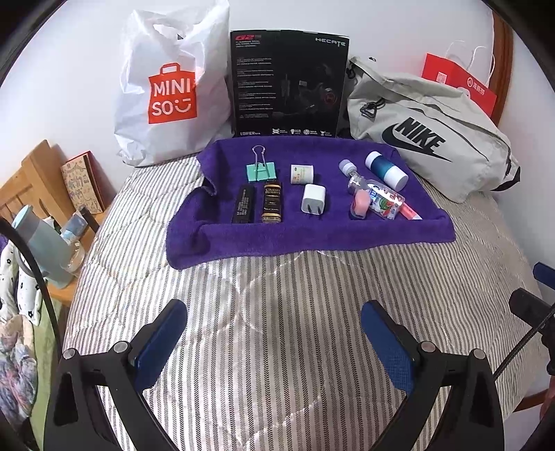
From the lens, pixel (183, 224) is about 21 centimeters away.
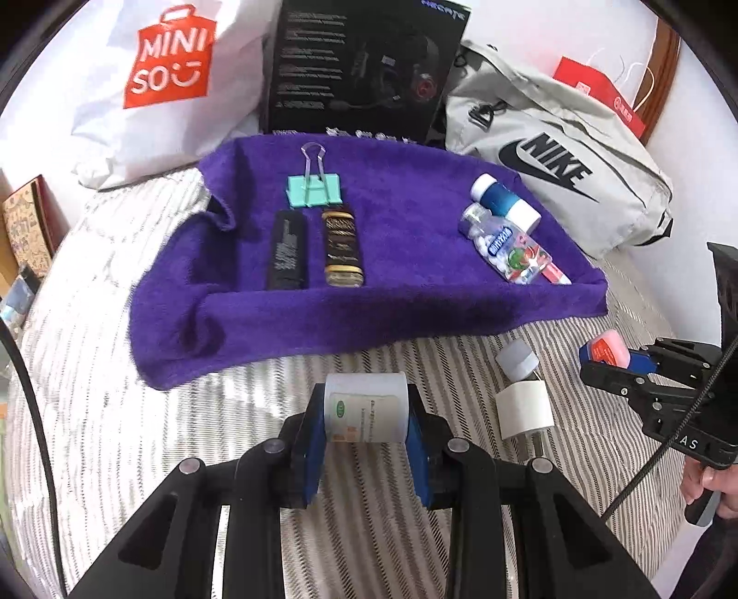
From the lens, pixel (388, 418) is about 10 centimeters away.
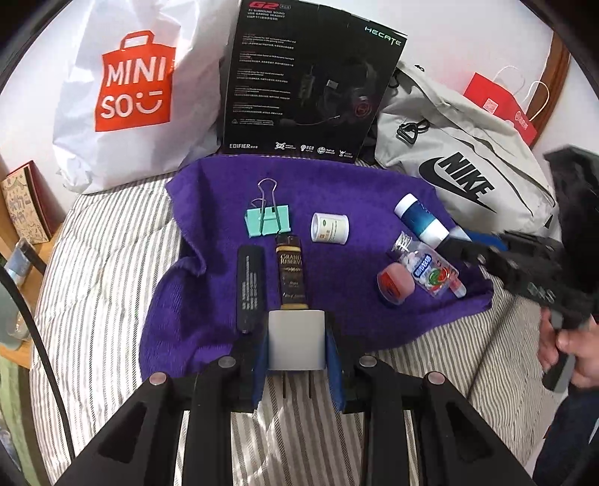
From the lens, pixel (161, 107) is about 16 centimeters away.
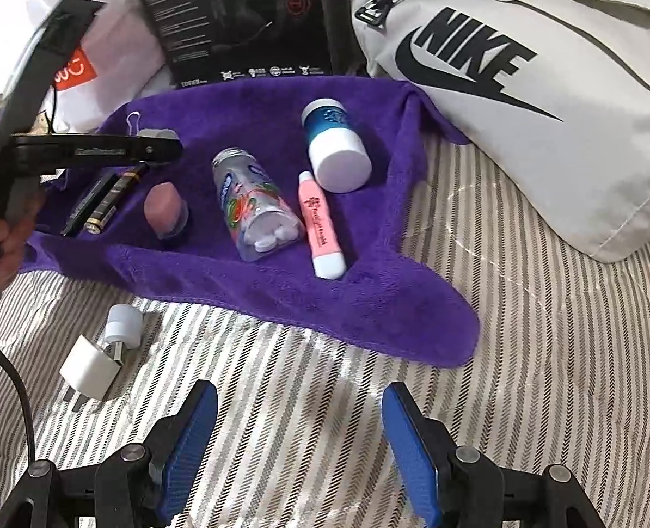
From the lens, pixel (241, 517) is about 12 centimeters away.
